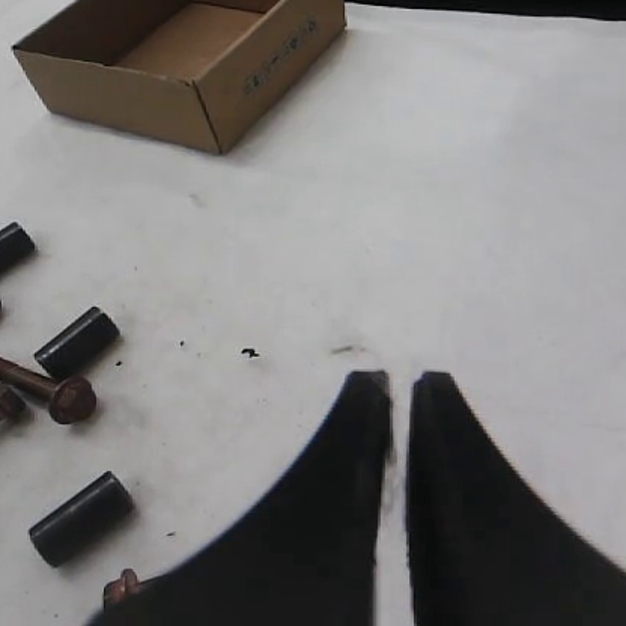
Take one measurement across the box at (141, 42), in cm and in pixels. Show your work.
True span ≈ 18.2 cm
Endpoints: (33, 31), (316, 60)
Apparent span = √((316 - 33)² + (60 - 31)²) = 284 px
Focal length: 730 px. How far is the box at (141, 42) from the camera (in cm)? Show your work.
Depth = focal length × true span / apparent span = 730 × 18.2 / 284 = 46.8 cm
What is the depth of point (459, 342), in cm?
32.8
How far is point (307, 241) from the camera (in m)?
0.387
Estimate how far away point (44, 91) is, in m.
0.483
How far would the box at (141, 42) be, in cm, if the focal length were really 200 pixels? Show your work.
Depth = focal length × true span / apparent span = 200 × 18.2 / 284 = 12.8 cm
